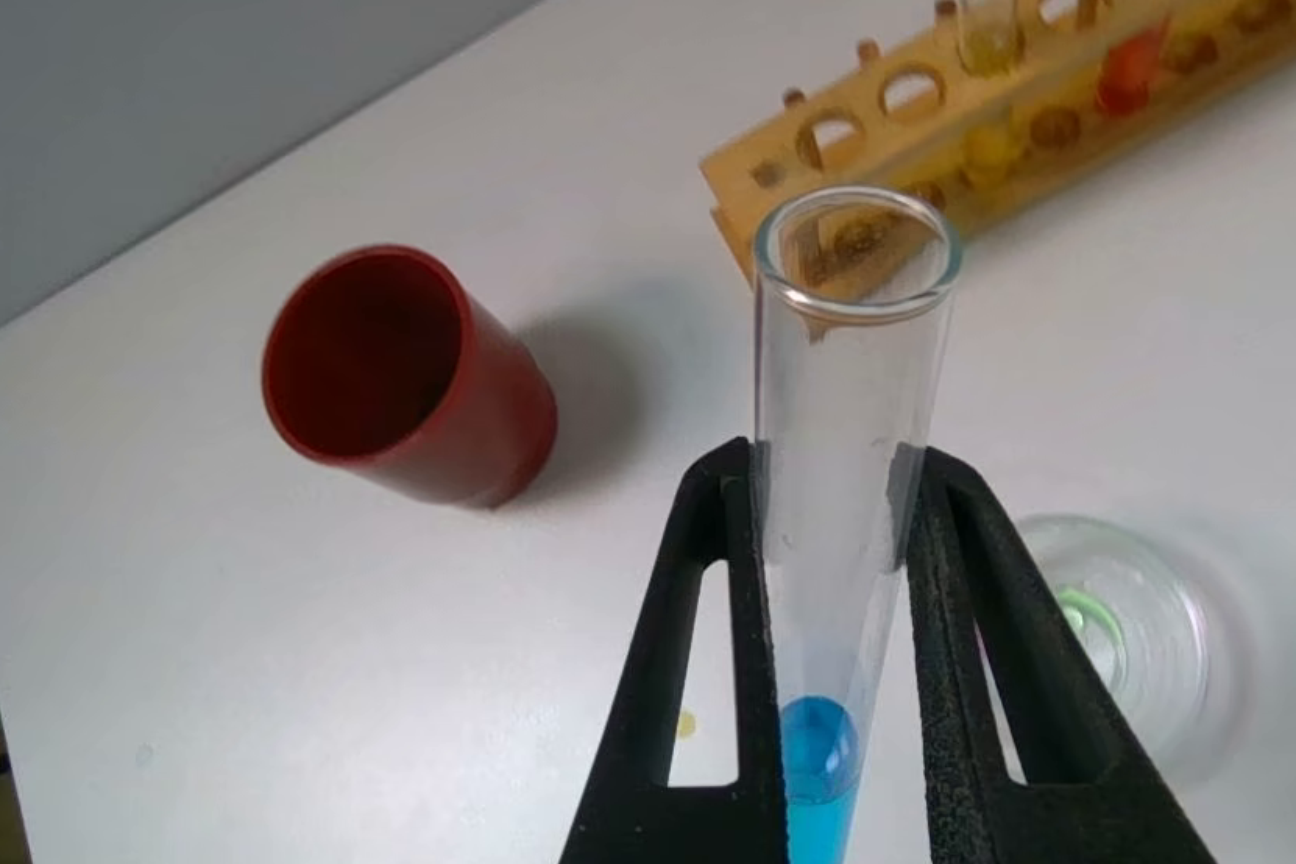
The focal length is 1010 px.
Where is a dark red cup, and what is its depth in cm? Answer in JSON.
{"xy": [403, 382], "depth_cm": 41.6}
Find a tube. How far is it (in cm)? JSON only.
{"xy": [880, 367], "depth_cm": 10.0}
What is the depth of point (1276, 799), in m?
0.333
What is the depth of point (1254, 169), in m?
0.383
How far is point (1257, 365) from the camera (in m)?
0.367
